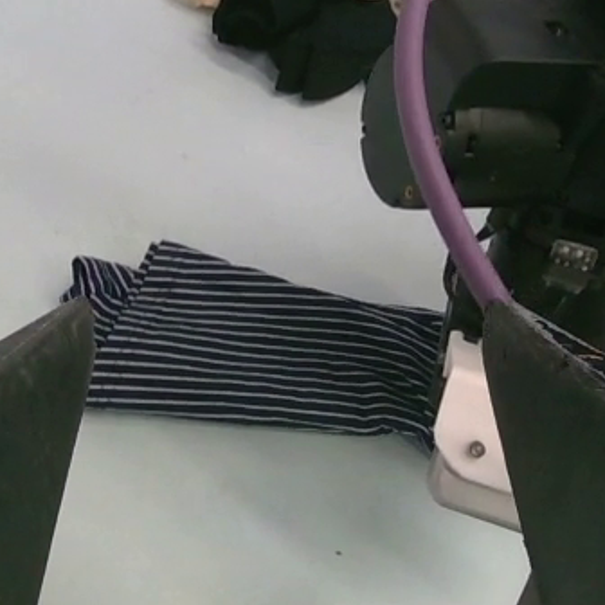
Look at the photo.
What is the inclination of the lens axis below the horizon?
55 deg
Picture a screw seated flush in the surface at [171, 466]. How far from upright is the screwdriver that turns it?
0 deg
